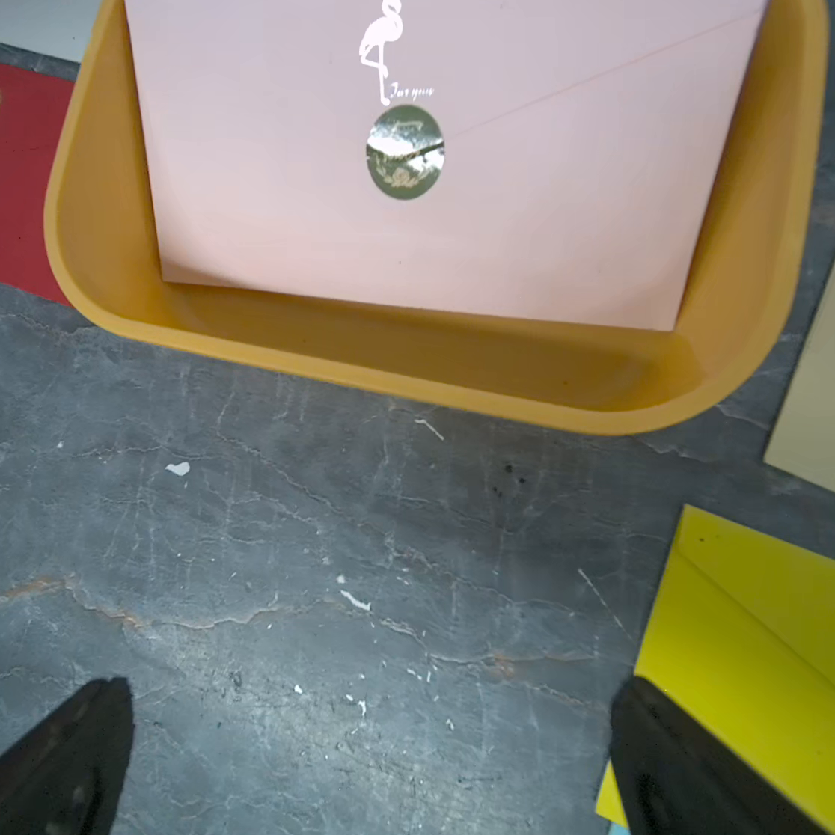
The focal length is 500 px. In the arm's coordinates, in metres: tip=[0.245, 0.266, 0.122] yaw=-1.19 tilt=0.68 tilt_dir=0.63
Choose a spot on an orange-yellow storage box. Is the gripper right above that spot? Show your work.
Orange-yellow storage box: pixel (366, 350)
Spot straight below the gripper: (427, 607)
Offset right in the image ≈ -0.025 m
Offset up in the image ≈ 0.102 m
Image right, in the arm's axes = (cos(yaw), sin(yaw)) = (cos(-1.19), sin(-1.19)) = (0.372, -0.928)
Image up, in the arm's axes = (-sin(yaw), cos(yaw)) = (0.928, 0.372)
Move = offset right * image right + offset up * image up = -0.025 * (0.372, -0.928) + 0.102 * (0.928, 0.372) = (0.085, 0.061) m
New position = tip + move = (0.245, 0.266) + (0.085, 0.061) = (0.330, 0.327) m
Distance to move = sqrt(0.085^2 + 0.061^2) = 0.105 m
Lined up (within 0.02 m)? 0.105 >= 0.02, so no
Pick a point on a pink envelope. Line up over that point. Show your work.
Pink envelope: pixel (441, 227)
Spot straight below the gripper: (427, 607)
Offset right in the image ≈ 0.011 m
Offset up in the image ≈ 0.138 m
Image right, in the arm's axes = (cos(yaw), sin(yaw)) = (cos(-1.19), sin(-1.19)) = (0.372, -0.928)
Image up, in the arm's axes = (-sin(yaw), cos(yaw)) = (0.928, 0.372)
Move = offset right * image right + offset up * image up = 0.011 * (0.372, -0.928) + 0.138 * (0.928, 0.372) = (0.132, 0.041) m
New position = tip + move = (0.245, 0.266) + (0.132, 0.041) = (0.377, 0.307) m
Distance to move = sqrt(0.132^2 + 0.041^2) = 0.138 m
Lined up already (within 0.02 m)? 0.138 >= 0.02, so no
